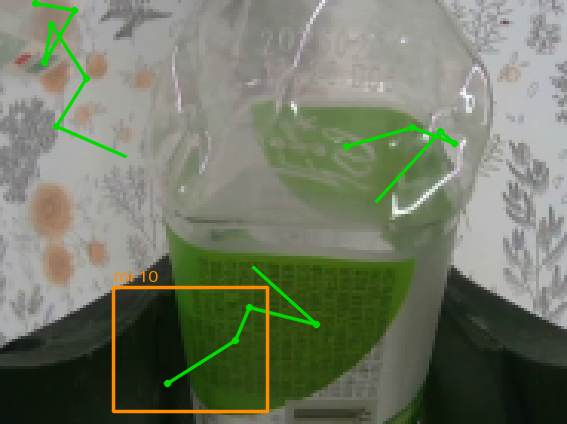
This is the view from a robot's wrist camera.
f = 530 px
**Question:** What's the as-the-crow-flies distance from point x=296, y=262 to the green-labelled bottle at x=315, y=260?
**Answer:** 0.3 centimetres

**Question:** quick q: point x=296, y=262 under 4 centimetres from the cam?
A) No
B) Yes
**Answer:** A

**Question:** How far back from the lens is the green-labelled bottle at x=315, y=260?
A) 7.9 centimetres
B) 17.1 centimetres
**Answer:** A

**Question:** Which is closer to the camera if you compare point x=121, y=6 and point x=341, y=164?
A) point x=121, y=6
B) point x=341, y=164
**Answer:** B

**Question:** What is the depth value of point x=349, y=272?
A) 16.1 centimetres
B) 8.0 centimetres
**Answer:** B

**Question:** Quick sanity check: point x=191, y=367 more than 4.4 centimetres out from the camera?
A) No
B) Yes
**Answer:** B

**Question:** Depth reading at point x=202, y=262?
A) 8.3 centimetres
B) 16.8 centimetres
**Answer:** A

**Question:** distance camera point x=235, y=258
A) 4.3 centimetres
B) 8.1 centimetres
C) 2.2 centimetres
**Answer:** B

